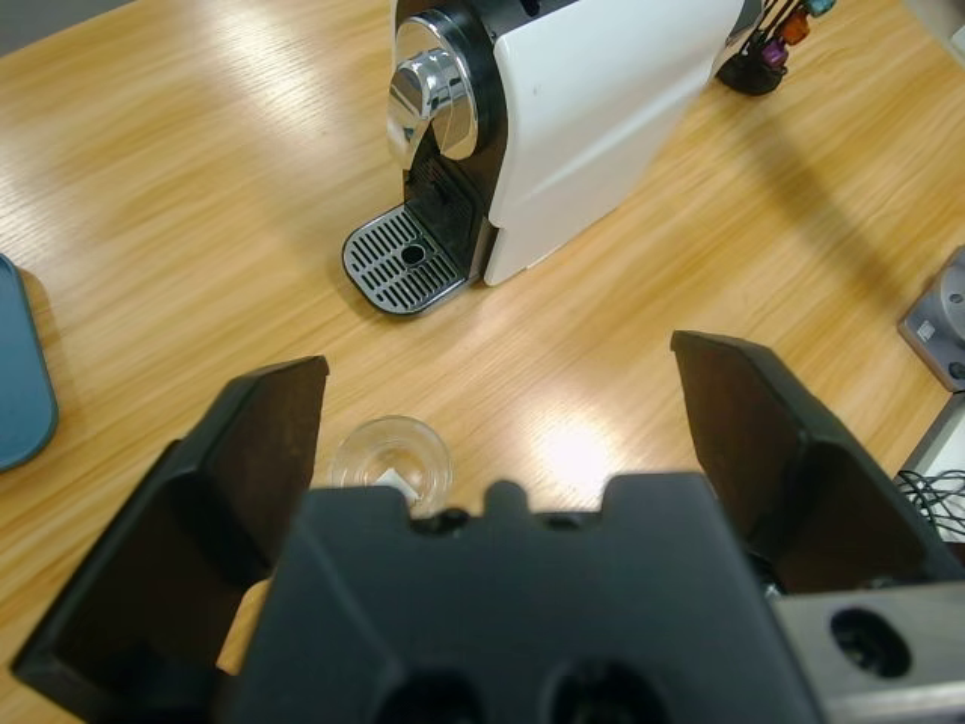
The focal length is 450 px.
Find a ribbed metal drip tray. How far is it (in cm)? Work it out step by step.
Pixel: (394, 260)
Edges: (366, 224), (429, 305)
Apparent span = √((429 − 366)² + (305 − 224)²) = 103 px
Physical span ≈ 8.3 cm
Depth = focal length × physical span ÷ apparent span = 450 × 8.3 ÷ 103 = 36.3 cm
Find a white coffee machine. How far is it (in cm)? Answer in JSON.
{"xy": [534, 109], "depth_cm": 21.7}
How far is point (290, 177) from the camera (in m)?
0.38
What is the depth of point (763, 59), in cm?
49.5
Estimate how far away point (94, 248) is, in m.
0.34
